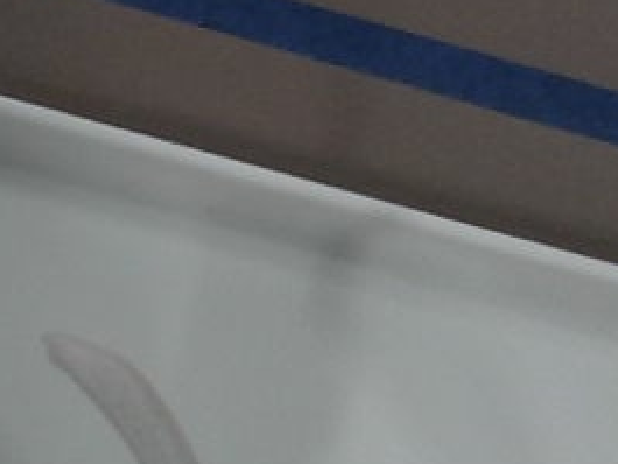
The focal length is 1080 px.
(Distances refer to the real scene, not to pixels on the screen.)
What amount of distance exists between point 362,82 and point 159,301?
56 millimetres

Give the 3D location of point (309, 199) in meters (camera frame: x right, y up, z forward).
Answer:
(0.000, 0.006, 0.189)

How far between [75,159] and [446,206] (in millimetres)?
68

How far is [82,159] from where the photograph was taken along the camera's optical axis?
7.50 inches

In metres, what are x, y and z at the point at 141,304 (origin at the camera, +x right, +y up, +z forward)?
(-0.030, -0.013, 0.194)

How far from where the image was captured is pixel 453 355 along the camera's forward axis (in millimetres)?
199

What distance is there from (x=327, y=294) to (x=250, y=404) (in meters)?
0.024

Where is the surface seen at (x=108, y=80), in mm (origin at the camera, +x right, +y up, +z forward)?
(-37, 28, 199)

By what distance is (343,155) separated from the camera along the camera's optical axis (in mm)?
203

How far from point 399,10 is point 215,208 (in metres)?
0.052

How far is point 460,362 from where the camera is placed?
0.652 ft

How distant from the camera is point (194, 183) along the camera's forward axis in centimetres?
19.1

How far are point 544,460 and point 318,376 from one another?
4.2 cm

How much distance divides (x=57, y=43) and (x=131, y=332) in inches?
2.20

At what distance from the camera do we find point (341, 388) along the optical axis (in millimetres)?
196

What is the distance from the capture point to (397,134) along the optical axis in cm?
20.4

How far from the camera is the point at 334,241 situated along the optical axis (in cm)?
19.6

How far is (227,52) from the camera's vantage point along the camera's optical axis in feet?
0.663
